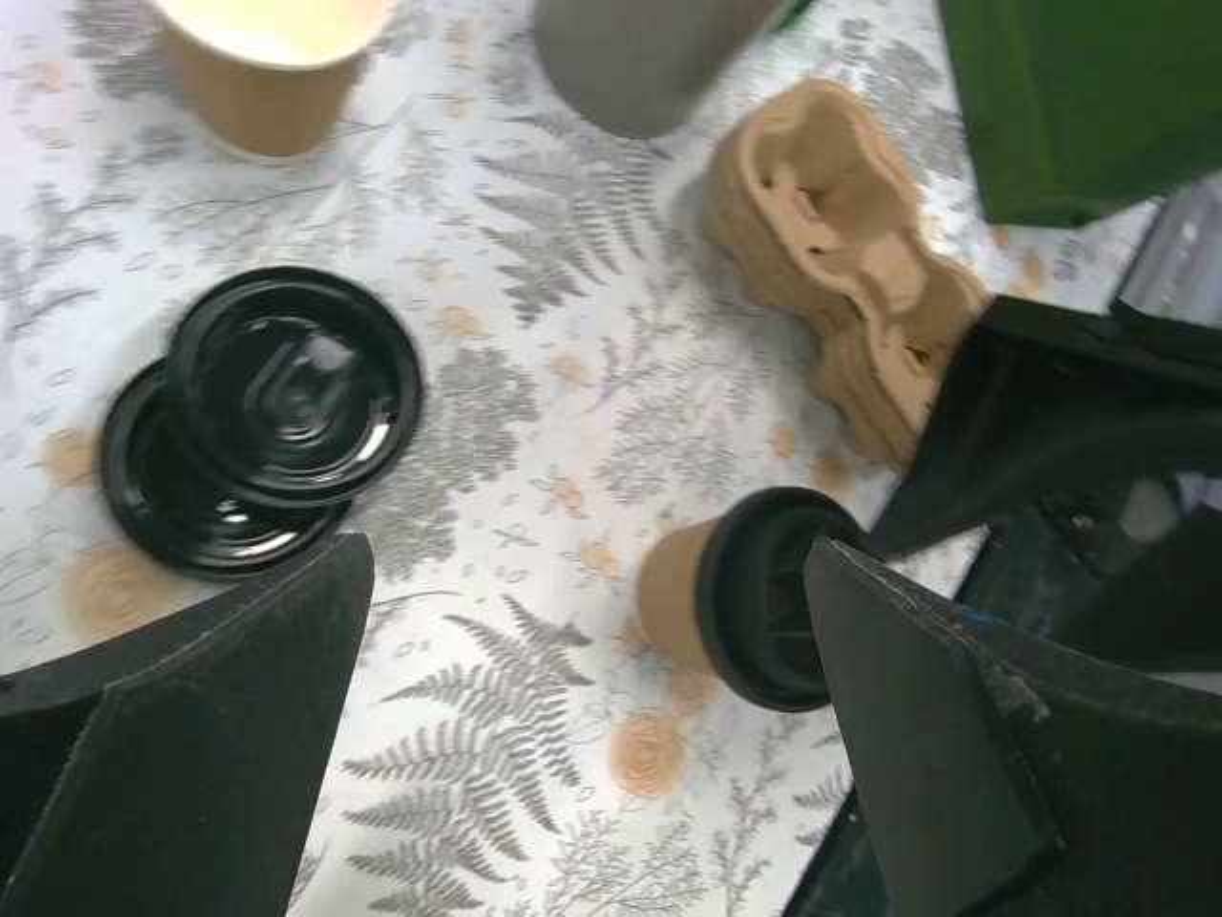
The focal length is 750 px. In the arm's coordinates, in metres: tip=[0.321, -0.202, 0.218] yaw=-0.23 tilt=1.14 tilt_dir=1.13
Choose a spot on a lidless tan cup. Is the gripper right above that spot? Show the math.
Lidless tan cup: pixel (270, 67)
Where the gripper would land: (404, 593)
Offset right in the image ≈ -0.073 m
Offset up in the image ≈ 0.166 m
Image right, in the arm's axes = (cos(yaw), sin(yaw)) = (cos(-0.23), sin(-0.23)) = (0.974, -0.228)
Image up, in the arm's axes = (-sin(yaw), cos(yaw)) = (0.228, 0.974)
Move = offset right × image right + offset up × image up = -0.073 × (0.974, -0.228) + 0.166 × (0.228, 0.974) = (-0.033, 0.178) m
Goal = tip + move = (0.321, -0.202) + (-0.033, 0.178) = (0.288, -0.024) m
Length of the move = √((-0.033)² + 0.178²) = 0.181 m
Lined up (within 0.02 m)? 0.181 ≥ 0.02, so no
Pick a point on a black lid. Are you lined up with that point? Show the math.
Black lid: pixel (753, 612)
Where the gripper would land: (404, 593)
Offset right in the image ≈ 0.107 m
Offset up in the image ≈ -0.009 m
Image right, in the arm's axes = (cos(yaw), sin(yaw)) = (cos(-0.23), sin(-0.23)) = (0.974, -0.228)
Image up, in the arm's axes = (-sin(yaw), cos(yaw)) = (0.228, 0.974)
Move = offset right × image right + offset up × image up = 0.107 × (0.974, -0.228) + (-0.009) × (0.228, 0.974) = (0.102, -0.033) m
Goal = tip + move = (0.321, -0.202) + (0.102, -0.033) = (0.423, -0.235) m
Length of the move = √(0.102² + (-0.033)²) = 0.107 m
Lined up (within 0.02 m)? 0.107 ≥ 0.02, so no
